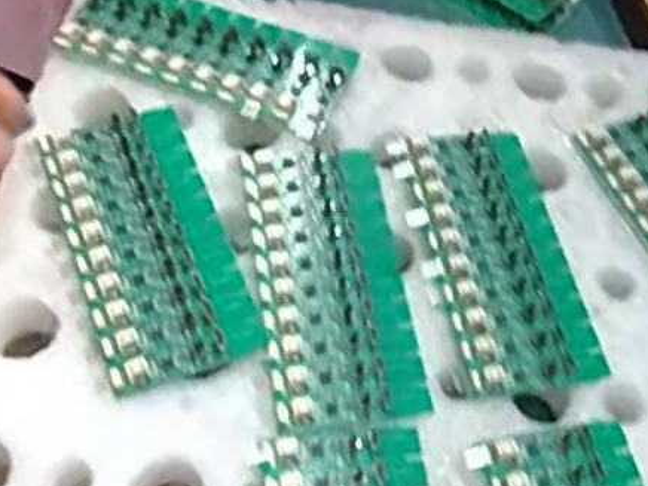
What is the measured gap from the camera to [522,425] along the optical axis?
37.2cm

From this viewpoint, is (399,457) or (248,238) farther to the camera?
(248,238)

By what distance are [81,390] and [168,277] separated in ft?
0.192

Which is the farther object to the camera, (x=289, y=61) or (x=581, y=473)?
(x=289, y=61)

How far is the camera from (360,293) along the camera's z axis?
0.407 m

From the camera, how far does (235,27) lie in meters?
0.493

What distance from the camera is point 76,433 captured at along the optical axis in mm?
363

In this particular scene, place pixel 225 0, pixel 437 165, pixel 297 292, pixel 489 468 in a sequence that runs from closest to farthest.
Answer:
pixel 489 468
pixel 297 292
pixel 437 165
pixel 225 0

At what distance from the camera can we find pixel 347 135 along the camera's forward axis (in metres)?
0.457

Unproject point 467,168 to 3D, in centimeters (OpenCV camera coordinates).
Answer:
(6.8, -3.5, 44.7)

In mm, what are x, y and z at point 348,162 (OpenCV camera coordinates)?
(12, -37, 448)

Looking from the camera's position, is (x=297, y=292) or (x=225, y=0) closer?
(x=297, y=292)

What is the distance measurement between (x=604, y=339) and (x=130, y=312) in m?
0.199

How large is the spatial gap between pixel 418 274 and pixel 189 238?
0.325 feet

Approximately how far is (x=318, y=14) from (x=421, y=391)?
228 millimetres

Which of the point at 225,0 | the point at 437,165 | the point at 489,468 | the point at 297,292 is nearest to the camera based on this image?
the point at 489,468

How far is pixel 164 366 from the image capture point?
0.377 metres

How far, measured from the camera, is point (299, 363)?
1.242ft

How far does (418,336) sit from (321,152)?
0.346 feet

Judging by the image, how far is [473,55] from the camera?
1.645 feet

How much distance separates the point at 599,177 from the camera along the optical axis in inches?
17.68

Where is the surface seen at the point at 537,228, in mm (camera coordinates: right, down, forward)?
(99, -7, 433)

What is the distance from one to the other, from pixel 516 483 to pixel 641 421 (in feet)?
0.218
